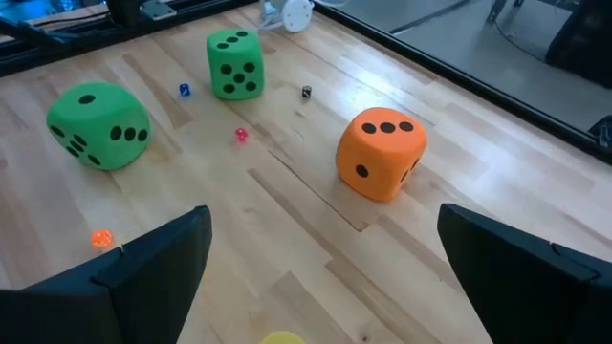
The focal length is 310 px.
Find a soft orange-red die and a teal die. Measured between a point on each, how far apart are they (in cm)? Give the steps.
Soft orange-red die: at (383, 141), depth: about 33.5 cm
Teal die: at (232, 44), depth: about 44.8 cm
Gap across the image: about 24.1 cm
Depth gap = 44.8 - 33.5 = 11.3 cm
Distance = sqrt(gap across the image^2 + depth gap^2) = sqrt(24.1^2 + 11.3^2) = 26.6 cm
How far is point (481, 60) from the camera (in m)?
2.391
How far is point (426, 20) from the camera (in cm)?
277.2
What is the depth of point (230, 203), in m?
0.370
